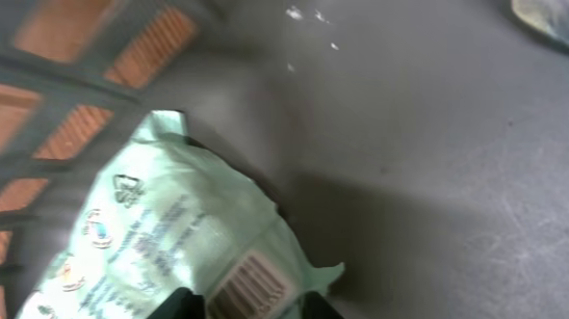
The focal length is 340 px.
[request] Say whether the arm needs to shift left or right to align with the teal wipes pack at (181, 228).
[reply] left
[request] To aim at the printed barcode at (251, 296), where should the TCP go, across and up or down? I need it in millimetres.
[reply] right: 1; up: 9
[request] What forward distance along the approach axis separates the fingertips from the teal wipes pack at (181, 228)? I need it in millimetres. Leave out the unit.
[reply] 8
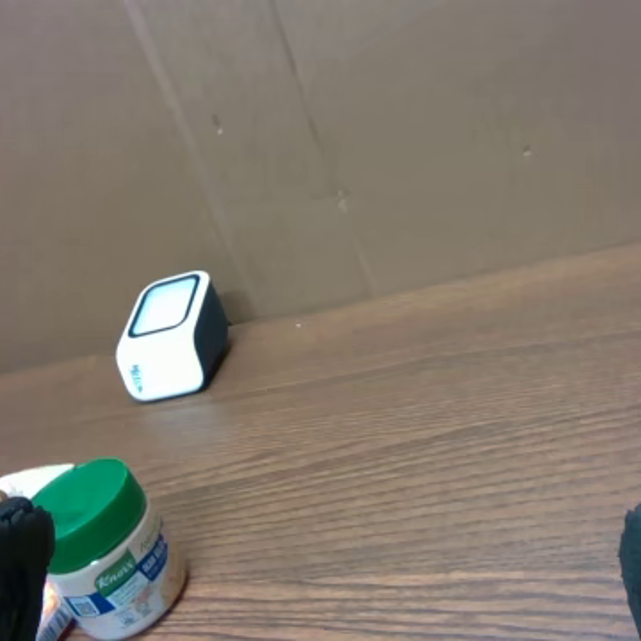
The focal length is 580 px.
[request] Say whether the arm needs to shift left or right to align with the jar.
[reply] left
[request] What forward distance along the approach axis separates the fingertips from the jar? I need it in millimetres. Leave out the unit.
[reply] 151
